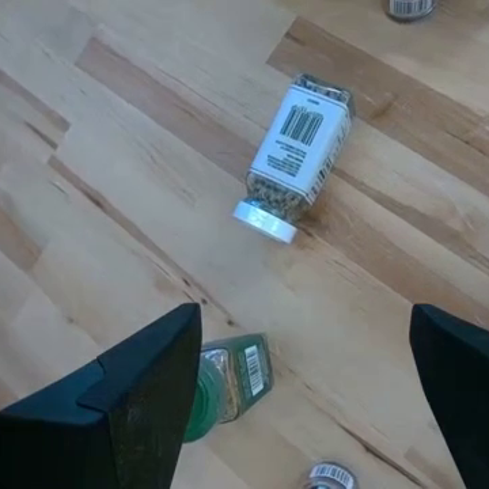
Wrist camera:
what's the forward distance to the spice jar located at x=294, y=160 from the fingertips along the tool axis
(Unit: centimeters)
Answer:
19.1 cm
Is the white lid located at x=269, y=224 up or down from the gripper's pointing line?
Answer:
down
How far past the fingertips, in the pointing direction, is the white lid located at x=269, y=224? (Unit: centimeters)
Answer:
17.9 cm
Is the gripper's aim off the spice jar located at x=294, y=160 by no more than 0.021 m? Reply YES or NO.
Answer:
YES
